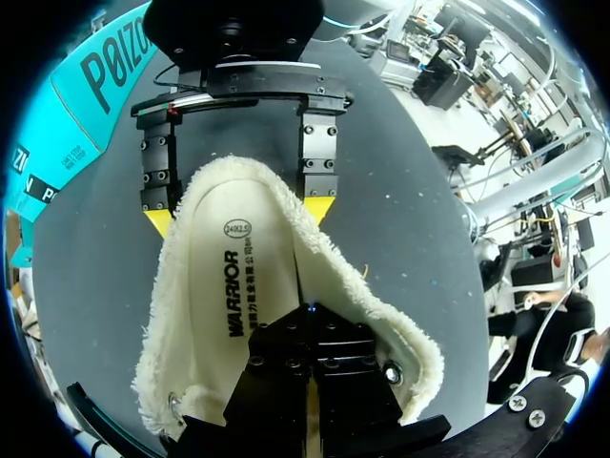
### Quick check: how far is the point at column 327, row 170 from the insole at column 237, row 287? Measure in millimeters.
about 87 mm

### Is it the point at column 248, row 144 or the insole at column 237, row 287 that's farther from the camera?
the point at column 248, row 144

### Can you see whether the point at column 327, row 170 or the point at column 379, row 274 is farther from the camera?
the point at column 379, row 274

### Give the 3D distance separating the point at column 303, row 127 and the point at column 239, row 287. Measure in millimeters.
about 100 mm

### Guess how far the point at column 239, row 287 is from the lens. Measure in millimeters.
about 111 mm

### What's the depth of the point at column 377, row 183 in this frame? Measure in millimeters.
about 174 mm

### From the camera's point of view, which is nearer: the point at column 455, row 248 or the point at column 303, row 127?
the point at column 303, row 127

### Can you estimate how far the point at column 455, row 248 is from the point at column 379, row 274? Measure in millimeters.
about 103 mm

